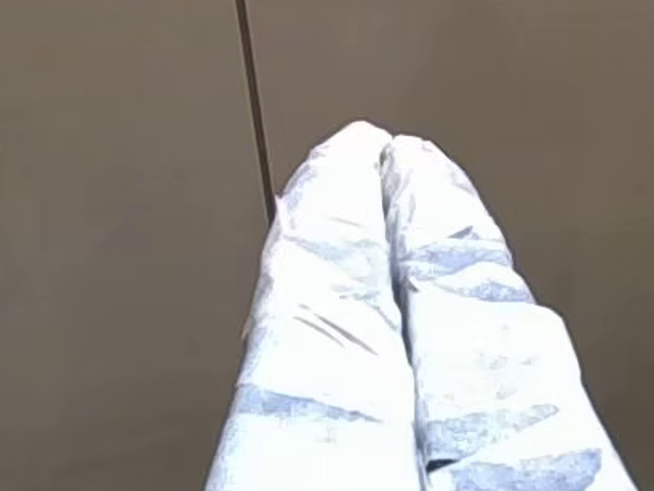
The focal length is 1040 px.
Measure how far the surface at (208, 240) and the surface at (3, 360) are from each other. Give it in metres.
Around 0.168 m, point to point.
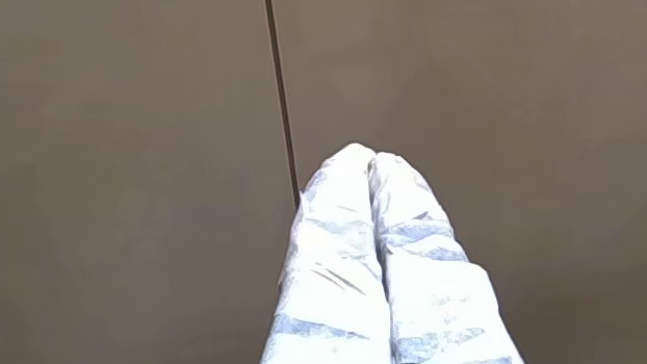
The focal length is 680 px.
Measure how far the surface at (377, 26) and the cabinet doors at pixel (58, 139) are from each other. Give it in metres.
Around 0.277 m, point to point.
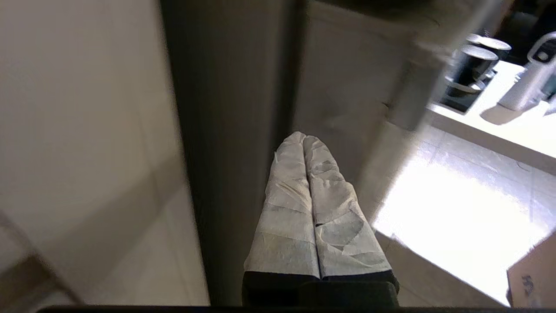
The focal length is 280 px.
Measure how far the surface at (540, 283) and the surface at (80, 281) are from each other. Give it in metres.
Around 1.471 m, point to point.
